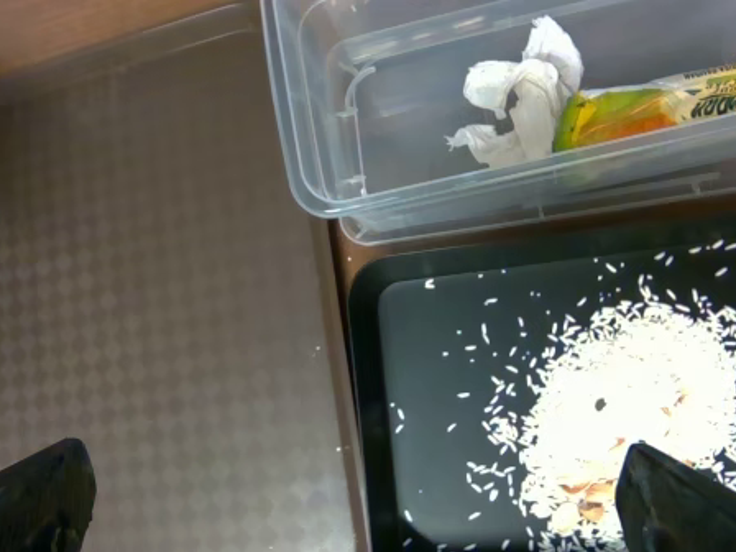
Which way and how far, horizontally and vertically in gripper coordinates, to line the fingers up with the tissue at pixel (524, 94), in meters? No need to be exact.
To center the tissue at pixel (524, 94) on the tool axis, the gripper moves 0.09 meters right and 0.05 meters up.
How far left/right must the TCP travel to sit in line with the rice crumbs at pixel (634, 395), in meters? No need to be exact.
Best guess: 0.16 meters right.
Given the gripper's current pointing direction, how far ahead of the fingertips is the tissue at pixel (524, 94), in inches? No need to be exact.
9 inches along the approach axis.
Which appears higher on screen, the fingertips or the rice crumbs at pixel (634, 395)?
In the 2D image, the rice crumbs at pixel (634, 395) appears higher than the fingertips.
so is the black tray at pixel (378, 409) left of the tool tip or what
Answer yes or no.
no
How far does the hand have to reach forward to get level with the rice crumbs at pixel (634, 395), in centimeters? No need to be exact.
It's 17 centimeters.
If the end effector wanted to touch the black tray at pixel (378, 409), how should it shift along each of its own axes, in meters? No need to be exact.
It's 0.02 meters right, 0.13 meters down and 0.19 meters forward in the gripper's frame.
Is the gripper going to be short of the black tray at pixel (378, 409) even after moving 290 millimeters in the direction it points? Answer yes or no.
no
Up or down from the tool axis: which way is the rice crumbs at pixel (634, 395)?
It's down in the gripper's frame.
